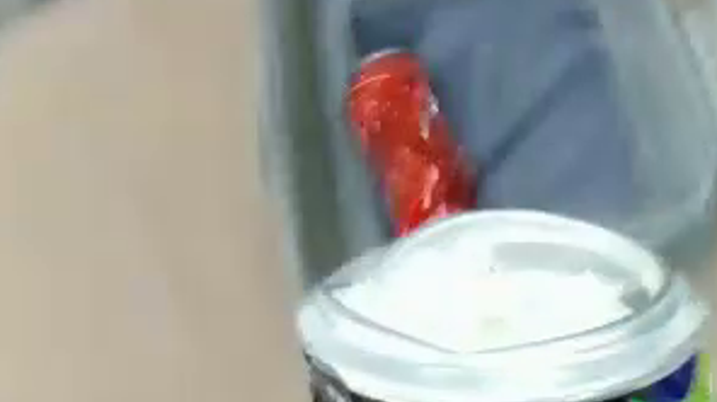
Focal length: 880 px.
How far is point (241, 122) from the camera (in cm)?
59.5
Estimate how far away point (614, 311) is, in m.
0.119
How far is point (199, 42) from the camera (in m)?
0.628
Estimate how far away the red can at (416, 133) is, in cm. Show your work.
Physical size: about 5.2 cm
Endpoints: (366, 154), (447, 121)
Size in pixels = sqrt((447 - 366)^2 + (154 - 121)^2) = 87 px
Distance from the camera = focal length * physical size / size in pixels = 880 * 5.2 / 87 = 52.6 cm
